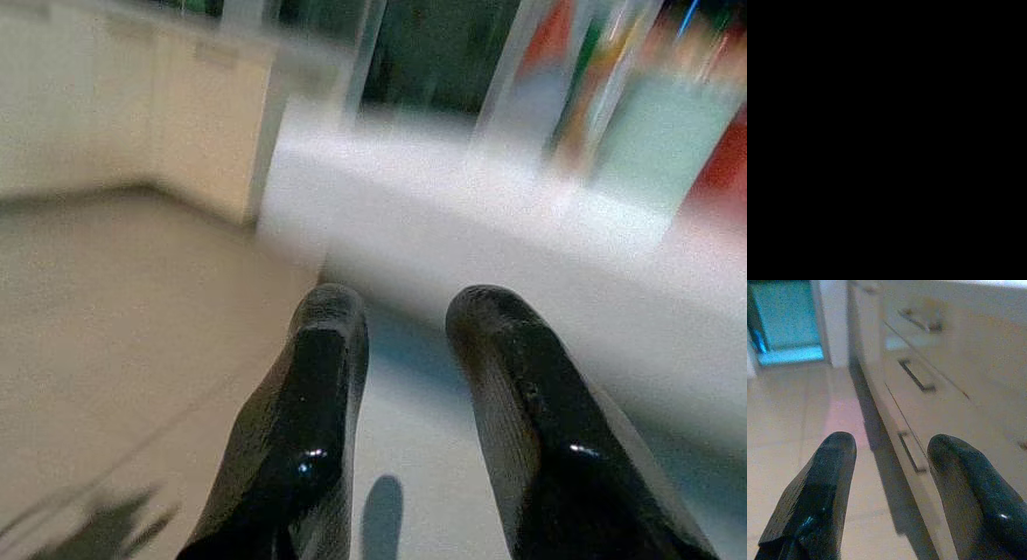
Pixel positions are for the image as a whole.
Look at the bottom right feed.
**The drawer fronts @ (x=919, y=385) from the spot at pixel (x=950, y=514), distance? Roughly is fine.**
50cm.

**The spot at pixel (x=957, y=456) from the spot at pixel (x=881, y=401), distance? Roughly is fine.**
111cm.

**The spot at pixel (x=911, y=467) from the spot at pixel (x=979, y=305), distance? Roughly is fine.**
64cm.

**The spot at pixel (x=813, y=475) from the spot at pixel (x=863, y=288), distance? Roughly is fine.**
120cm.

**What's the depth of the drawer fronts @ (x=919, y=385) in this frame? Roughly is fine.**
57cm.

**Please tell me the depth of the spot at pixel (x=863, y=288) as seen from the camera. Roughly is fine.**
109cm.

